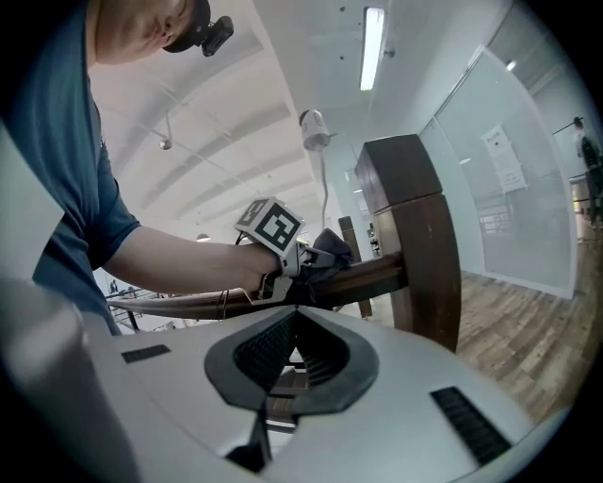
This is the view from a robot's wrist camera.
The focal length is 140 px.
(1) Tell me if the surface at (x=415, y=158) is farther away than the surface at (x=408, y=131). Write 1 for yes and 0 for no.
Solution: 0
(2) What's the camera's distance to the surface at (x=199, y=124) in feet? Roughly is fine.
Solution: Approximately 6 feet.
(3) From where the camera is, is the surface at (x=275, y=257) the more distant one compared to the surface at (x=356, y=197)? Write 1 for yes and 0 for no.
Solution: 0
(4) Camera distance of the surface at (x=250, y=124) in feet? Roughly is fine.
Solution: Somewhere near 8 feet.
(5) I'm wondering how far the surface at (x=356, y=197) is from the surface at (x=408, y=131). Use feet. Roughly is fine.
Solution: The distance is about 6 feet.
